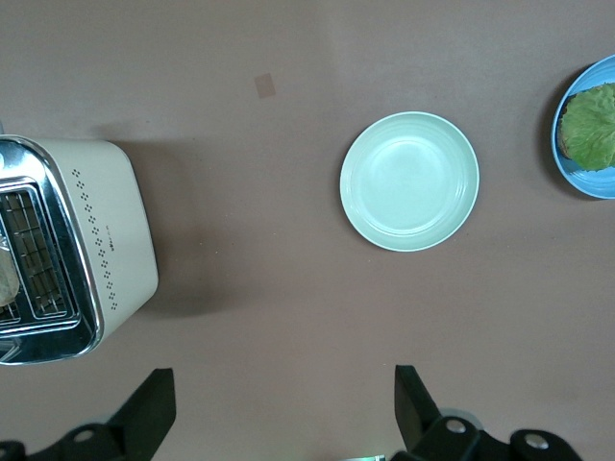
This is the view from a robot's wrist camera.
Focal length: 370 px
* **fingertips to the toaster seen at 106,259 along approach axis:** 0.27 metres
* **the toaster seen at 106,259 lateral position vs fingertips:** 0.23 metres left
